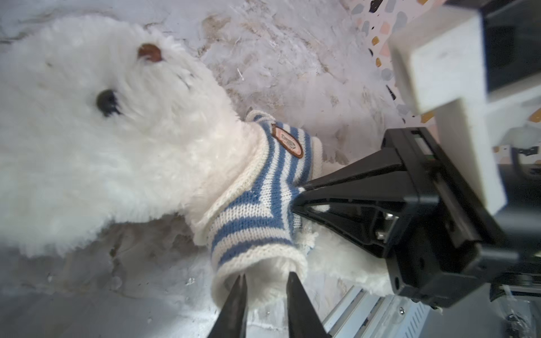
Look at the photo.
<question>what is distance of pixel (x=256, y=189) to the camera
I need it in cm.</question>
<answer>12.6</answer>
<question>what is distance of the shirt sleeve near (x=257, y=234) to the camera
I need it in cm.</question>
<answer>11.0</answer>
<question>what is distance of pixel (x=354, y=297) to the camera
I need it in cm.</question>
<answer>25.3</answer>
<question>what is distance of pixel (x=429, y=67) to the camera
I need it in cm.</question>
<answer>7.2</answer>
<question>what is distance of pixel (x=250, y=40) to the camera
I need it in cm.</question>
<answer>29.2</answer>
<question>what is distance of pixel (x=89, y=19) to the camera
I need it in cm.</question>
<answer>9.2</answer>
